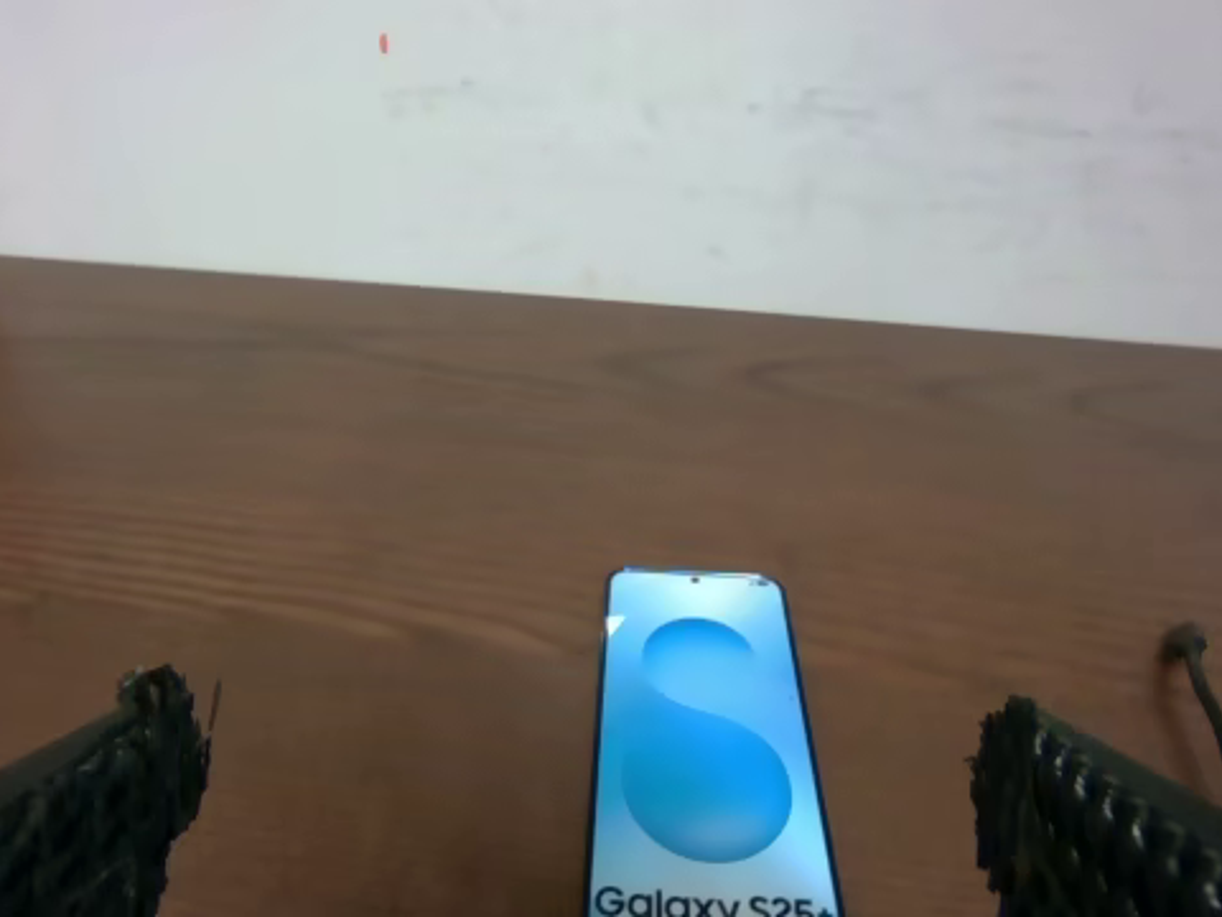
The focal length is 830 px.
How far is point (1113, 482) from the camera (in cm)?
44.2
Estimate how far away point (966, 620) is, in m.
0.348
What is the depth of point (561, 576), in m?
0.360
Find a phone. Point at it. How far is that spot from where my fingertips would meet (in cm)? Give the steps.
Where the fingertips would meet: pixel (581, 752), depth ≈ 9.5 cm
Phone: pixel (711, 839), depth ≈ 25.2 cm
Ahead = object depth − fingertip depth = 25.2 − 9.5 = 15.7 cm
Right of the fingertips ≈ 3.8 cm
Down from the fingertips ≈ 8.2 cm
Straight-line distance = √(ahead² + right² + down²) = √(15.7² + 3.8² + 8.2²) = 18.1 cm
